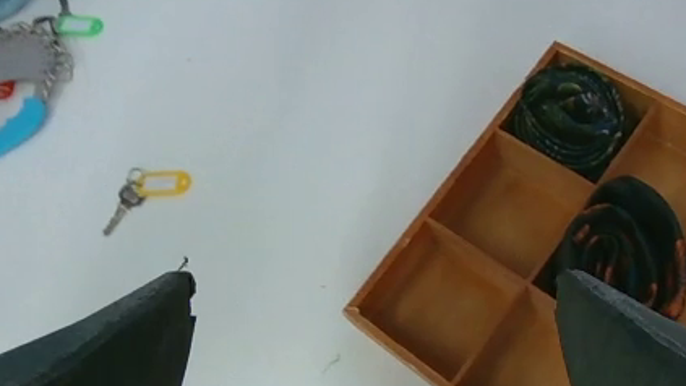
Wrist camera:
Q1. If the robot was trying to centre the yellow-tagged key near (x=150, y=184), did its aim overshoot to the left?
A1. no

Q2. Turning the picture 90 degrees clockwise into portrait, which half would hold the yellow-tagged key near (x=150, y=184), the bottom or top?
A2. top

